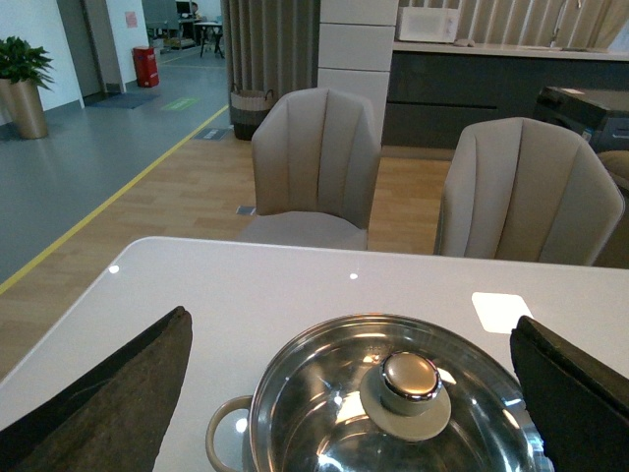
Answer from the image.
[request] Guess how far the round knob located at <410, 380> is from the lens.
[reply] Somewhere near 29.1 cm.
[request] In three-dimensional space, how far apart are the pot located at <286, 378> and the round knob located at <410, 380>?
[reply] My estimate is 12.3 cm.
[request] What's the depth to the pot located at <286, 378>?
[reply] 36.3 cm from the camera.
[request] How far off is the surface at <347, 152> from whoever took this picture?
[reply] 139.9 cm, roughly.
